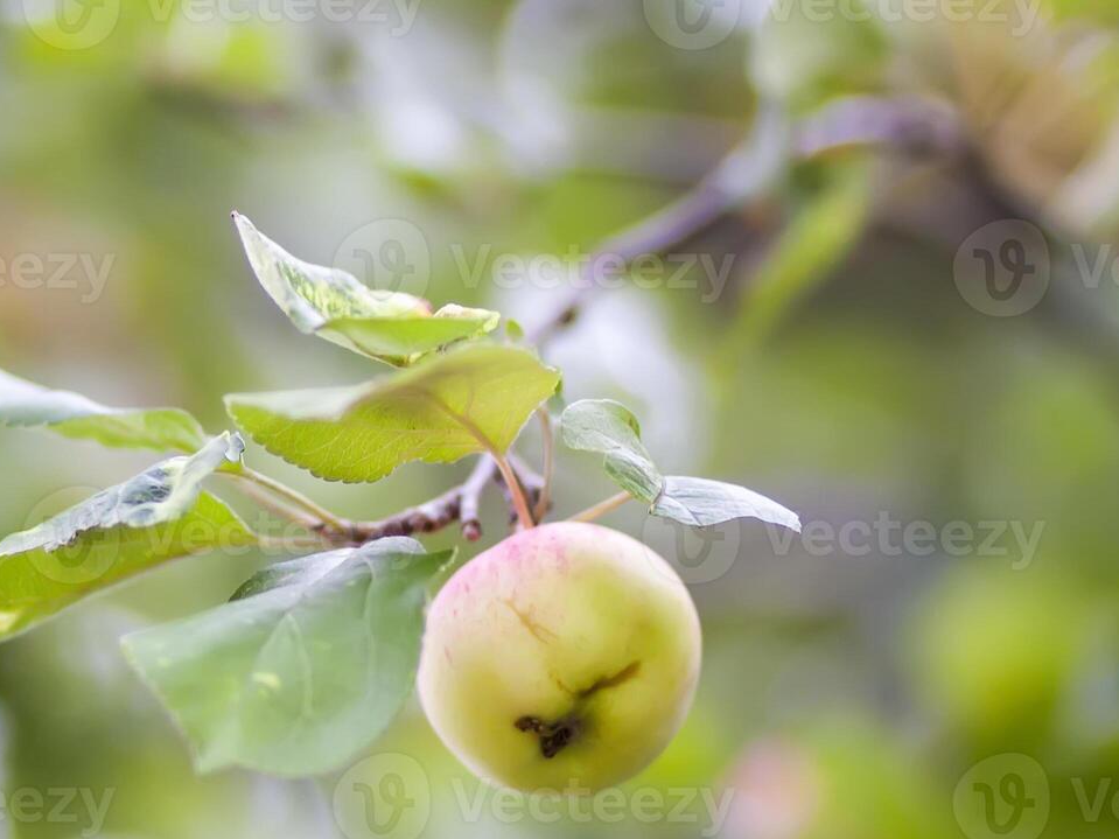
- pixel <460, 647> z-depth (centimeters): 32.1
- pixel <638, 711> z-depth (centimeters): 32.4
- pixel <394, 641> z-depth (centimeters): 30.3
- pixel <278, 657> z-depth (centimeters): 29.9
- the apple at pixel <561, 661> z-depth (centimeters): 31.3
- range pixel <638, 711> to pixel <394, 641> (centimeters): 4.5
